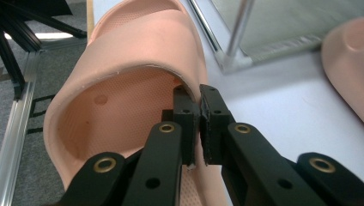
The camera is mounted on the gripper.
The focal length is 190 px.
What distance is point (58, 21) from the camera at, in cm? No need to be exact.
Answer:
107 centimeters
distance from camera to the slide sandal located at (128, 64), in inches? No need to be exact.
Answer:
4 inches
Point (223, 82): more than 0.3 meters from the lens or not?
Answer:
no
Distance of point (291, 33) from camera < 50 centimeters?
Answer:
yes
